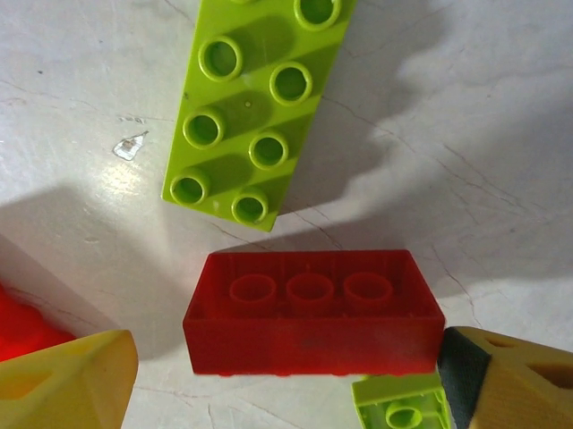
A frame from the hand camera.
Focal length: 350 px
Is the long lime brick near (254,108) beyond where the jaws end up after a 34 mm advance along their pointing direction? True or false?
False
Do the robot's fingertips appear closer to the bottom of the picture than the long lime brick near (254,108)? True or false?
True
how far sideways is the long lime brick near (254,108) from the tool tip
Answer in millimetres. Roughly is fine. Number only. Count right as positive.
-8
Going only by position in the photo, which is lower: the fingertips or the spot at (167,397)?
The spot at (167,397)
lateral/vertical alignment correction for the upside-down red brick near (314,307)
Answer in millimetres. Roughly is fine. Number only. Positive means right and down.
(7, -11)
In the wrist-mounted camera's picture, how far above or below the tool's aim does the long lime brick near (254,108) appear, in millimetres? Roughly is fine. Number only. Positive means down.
-59
